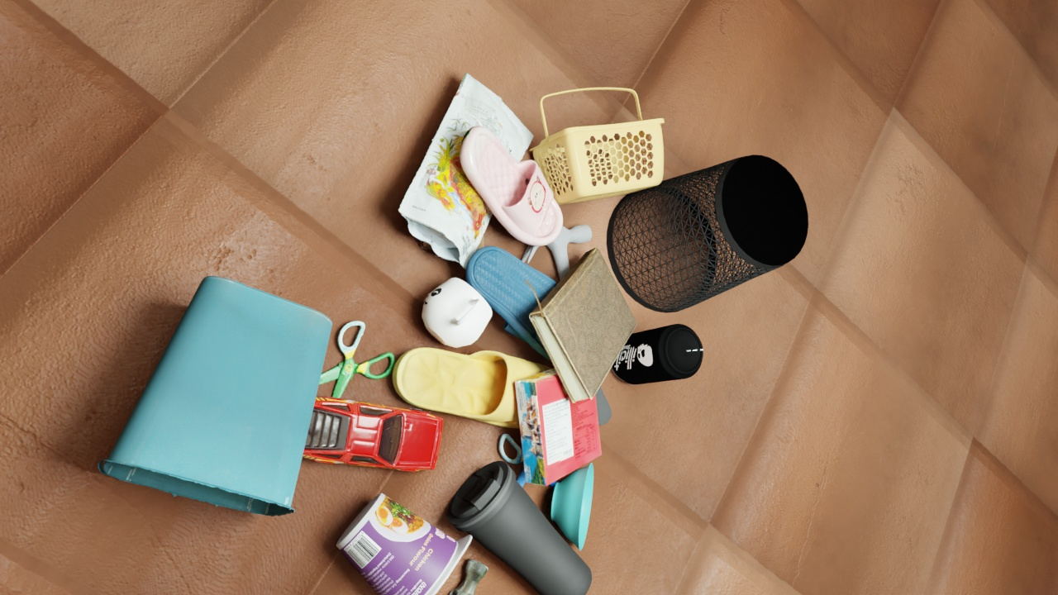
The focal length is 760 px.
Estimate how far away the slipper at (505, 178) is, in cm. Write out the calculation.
Opposite edges: (471, 128), (550, 242)
Actual span parallel to the image plane ≈ 19.8 cm
Apparent span = √((550 - 471)² + (242 - 128)²) = 139 px
Depth = focal length · actual span / apparent span = 760 · 19.8 / 139 = 108.3 cm
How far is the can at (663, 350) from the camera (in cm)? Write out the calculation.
Opposite edges: (613, 364), (703, 351)
Actual span parallel to the image plane ≈ 13.7 cm
Apparent span = √((703 - 613)² + (364 - 351)²) = 91 px
Depth = focal length · actual span / apparent span = 760 · 13.7 / 91 = 114.4 cm
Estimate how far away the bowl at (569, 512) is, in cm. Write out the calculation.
Opposite edges: (590, 464), (579, 550)
Actual span parallel to the image plane ≈ 12.3 cm
Apparent span = √((590 - 579)² + (550 - 464)²) = 87 px
Depth = focal length · actual span / apparent span = 760 · 12.3 / 87 = 107.4 cm
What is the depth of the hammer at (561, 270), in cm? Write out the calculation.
Opposite edges: (577, 224), (600, 425)
Actual span parallel to the image plane ≈ 30.8 cm
Apparent span = √((600 - 577)² + (425 - 224)²) = 202 px
Depth = focal length · actual span / apparent span = 760 · 30.8 / 202 = 115.9 cm
